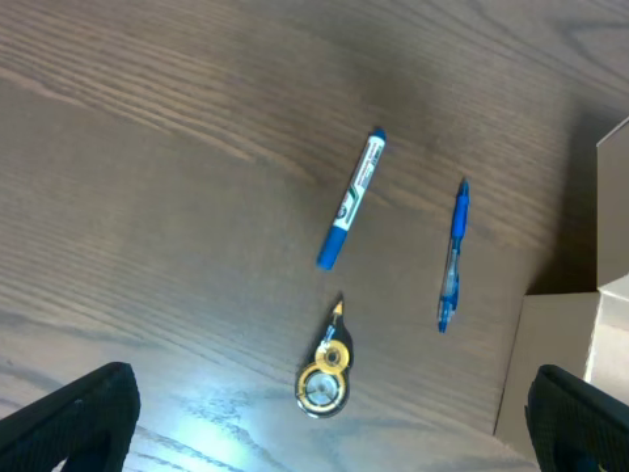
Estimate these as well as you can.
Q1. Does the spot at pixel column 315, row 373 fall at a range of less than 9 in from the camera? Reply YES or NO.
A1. NO

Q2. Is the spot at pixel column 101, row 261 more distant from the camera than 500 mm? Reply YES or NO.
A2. NO

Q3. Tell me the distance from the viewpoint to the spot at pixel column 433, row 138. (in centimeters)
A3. 41.3 cm

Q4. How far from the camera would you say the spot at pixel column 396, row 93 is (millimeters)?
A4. 418 mm

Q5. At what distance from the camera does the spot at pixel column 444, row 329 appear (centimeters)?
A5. 38.4 cm

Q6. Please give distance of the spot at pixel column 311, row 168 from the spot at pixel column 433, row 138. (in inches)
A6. 4.9 in

